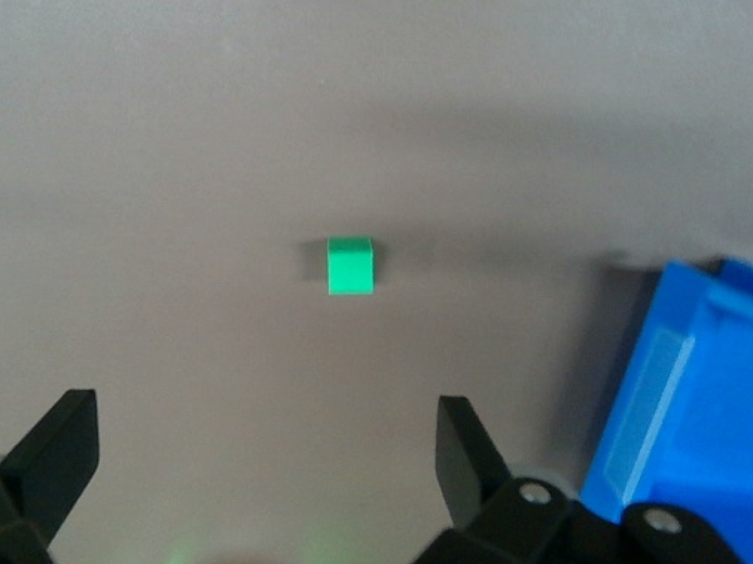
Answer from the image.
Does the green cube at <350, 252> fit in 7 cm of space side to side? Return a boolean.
true
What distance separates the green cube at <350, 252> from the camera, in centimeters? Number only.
44.5
